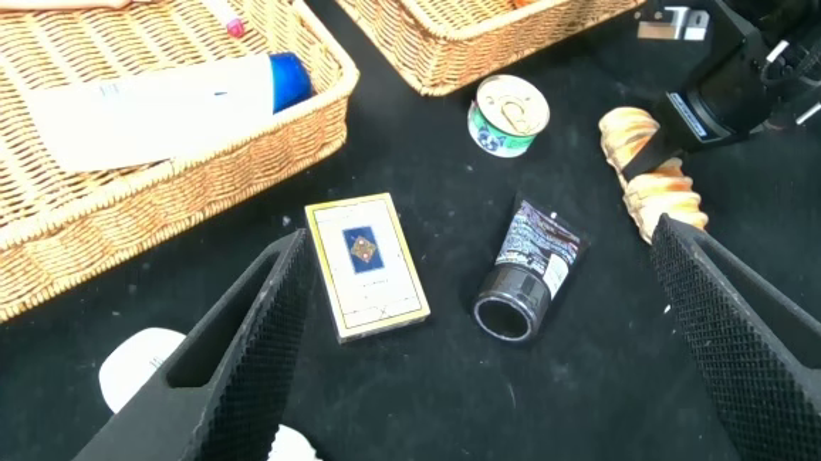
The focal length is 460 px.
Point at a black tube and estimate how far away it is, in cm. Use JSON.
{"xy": [529, 270], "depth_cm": 31.4}
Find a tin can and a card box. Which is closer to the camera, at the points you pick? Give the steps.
Tin can: pixel (507, 114), depth: about 37.7 cm
Card box: pixel (367, 265), depth: about 31.1 cm
Depths: 31.1 < 37.7
Closer: card box
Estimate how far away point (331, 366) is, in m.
0.29
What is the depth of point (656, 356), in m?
0.36
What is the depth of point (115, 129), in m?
0.28
